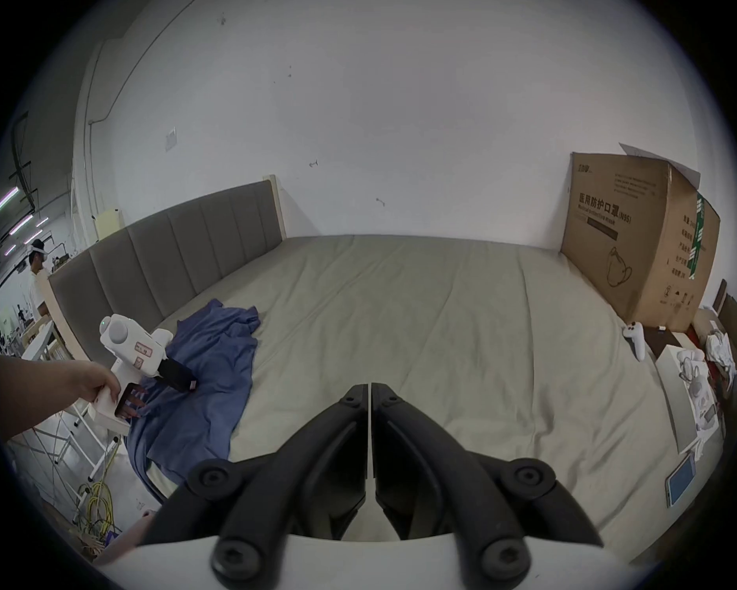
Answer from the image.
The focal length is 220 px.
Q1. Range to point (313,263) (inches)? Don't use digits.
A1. Thirty-two inches

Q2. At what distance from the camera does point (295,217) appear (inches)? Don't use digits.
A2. Forty-six inches

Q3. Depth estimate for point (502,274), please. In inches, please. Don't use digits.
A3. Twenty-five inches

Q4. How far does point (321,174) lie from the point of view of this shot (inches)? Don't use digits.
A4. Forty inches

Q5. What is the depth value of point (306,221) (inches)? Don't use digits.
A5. Forty-six inches

